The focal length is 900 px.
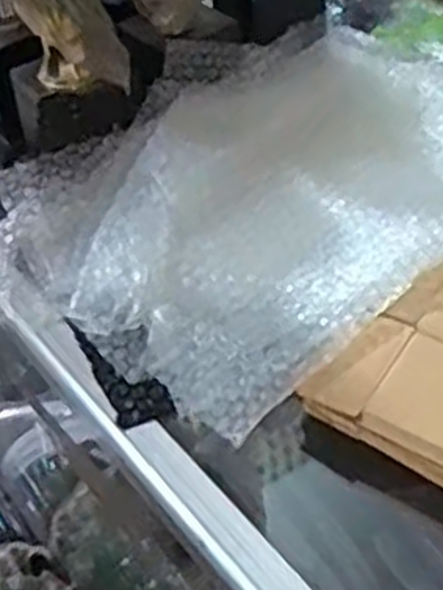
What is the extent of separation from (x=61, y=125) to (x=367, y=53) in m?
0.30

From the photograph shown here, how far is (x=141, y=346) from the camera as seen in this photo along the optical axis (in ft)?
2.03

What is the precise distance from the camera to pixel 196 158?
70.1 centimetres

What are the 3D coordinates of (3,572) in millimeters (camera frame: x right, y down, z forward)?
(-250, 314, 1087)

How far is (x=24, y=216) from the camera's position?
0.69m

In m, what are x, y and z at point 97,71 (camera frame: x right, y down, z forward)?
(-0.095, -0.173, 0.683)

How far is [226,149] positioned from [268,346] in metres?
0.20

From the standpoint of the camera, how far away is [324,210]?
2.189 ft

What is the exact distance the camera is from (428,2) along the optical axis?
2.50m

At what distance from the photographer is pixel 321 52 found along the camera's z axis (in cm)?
79.5

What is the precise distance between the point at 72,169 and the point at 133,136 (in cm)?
5.4

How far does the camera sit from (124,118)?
69.8 centimetres

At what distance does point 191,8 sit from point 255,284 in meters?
0.25

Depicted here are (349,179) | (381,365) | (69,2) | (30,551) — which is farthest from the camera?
(30,551)

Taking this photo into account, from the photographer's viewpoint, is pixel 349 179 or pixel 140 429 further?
pixel 349 179

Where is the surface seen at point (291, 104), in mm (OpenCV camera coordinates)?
(60, -164, 761)

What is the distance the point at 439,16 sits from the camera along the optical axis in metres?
2.42

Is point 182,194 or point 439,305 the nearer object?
point 439,305

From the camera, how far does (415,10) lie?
2.53 metres

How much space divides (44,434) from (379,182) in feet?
2.30

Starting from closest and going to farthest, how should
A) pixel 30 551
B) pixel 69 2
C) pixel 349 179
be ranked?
pixel 69 2
pixel 349 179
pixel 30 551

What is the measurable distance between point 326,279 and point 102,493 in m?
0.60

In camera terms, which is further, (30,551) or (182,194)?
(30,551)
